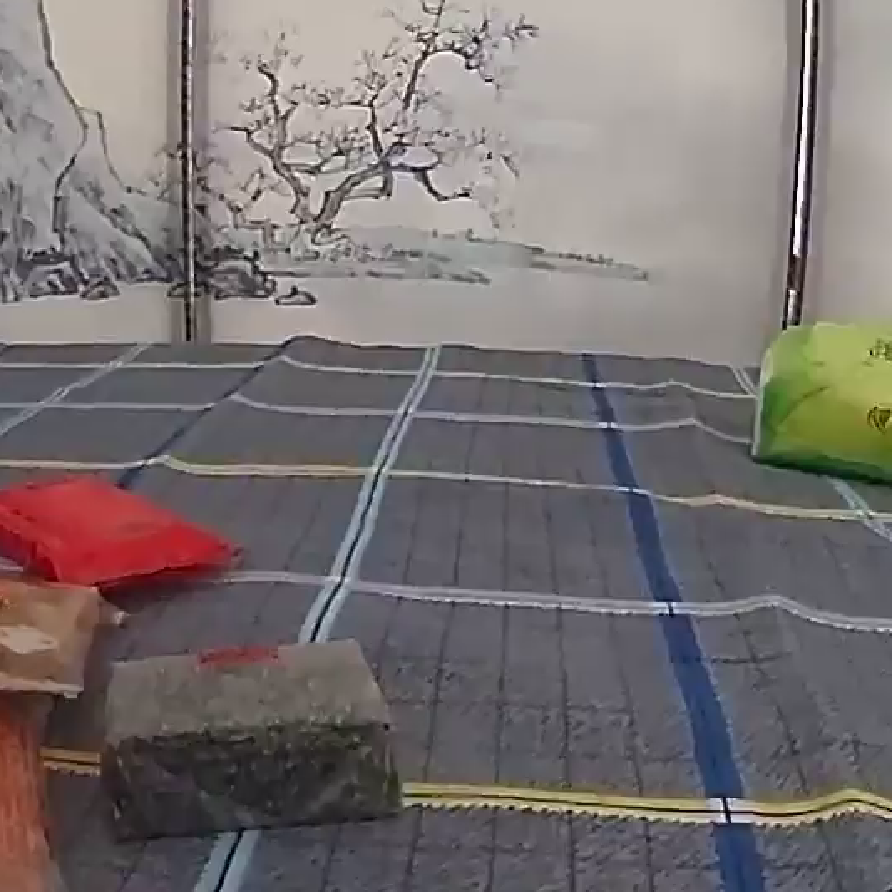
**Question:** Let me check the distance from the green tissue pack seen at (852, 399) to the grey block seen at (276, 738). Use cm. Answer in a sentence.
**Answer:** distance from the green tissue pack seen at (852, 399) to the grey block seen at (276, 738) is roughly 35.3 centimetres

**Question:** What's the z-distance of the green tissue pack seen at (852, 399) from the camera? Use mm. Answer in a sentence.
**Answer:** Measured from the camera, the green tissue pack seen at (852, 399) is 448 millimetres away.

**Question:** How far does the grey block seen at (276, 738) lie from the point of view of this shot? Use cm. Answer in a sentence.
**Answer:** From where the picture was taken, the grey block seen at (276, 738) is about 21.3 centimetres away.

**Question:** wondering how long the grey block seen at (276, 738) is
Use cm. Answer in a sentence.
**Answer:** Judging from the image, the grey block seen at (276, 738) is about 6.0 centimetres long.

